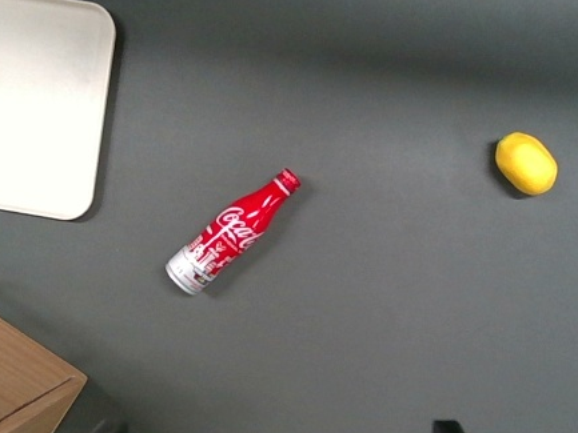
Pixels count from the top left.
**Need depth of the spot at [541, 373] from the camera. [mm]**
The camera is 638 millimeters from the spot at [541, 373].

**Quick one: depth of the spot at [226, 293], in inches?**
Looks like 25.9 inches.

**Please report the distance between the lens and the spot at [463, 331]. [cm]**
Approximately 64.3 centimeters.

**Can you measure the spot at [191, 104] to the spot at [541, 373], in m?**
Around 0.565 meters.

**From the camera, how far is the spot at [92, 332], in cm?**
It's about 66.6 centimeters away.

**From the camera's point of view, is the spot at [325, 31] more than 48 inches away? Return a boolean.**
False

